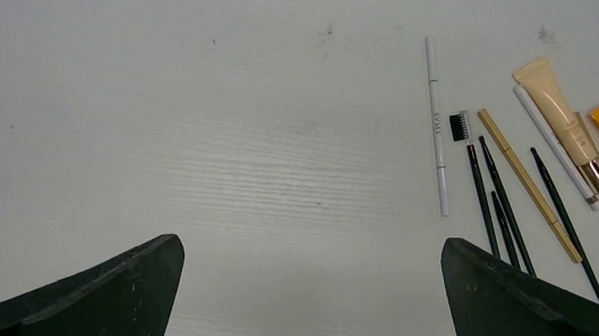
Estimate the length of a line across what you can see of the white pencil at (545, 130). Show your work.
Actual size ≈ 12.6 cm
Edges: (516, 85), (597, 209)
Apparent size = √((597 − 516)² + (209 − 85)²) = 148 px
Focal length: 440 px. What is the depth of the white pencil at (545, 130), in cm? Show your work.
Distance = focal length × actual size ÷ apparent size = 440 × 12.6 ÷ 148 = 37.5 cm
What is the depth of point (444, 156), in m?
0.37
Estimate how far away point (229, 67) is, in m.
0.36
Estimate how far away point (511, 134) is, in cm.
37.5
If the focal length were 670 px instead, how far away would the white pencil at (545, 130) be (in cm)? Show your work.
Distance = focal length × actual size ÷ apparent size = 670 × 12.6 ÷ 148 = 57.0 cm
